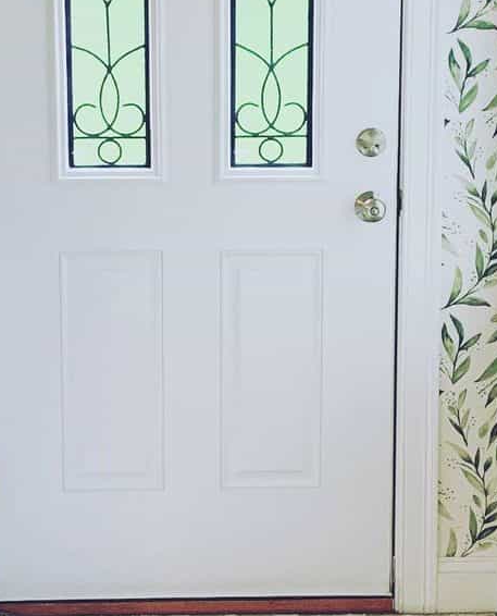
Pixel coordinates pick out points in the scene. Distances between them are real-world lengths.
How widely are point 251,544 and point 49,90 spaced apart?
1.09 m

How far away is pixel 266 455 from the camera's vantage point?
3.29m

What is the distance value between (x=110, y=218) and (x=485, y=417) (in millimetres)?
931

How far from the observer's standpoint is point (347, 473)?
3.31m

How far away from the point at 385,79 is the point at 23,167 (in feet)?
2.58

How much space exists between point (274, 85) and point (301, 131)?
0.11 metres

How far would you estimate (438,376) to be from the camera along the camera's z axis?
10.7 ft

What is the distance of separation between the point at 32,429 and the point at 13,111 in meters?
0.69

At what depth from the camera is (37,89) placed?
309cm

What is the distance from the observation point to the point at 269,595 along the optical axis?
3354mm

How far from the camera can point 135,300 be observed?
3213mm

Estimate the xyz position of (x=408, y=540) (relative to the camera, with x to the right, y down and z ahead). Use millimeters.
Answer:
(354, 514, 3327)

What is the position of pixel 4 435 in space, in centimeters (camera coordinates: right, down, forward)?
(-53, 28, 325)

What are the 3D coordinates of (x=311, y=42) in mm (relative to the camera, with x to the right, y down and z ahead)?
(132, -556, 3119)

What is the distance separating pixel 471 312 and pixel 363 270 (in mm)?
252

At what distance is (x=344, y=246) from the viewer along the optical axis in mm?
3201

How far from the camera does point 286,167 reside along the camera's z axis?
318 cm

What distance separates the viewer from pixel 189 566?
3.34m
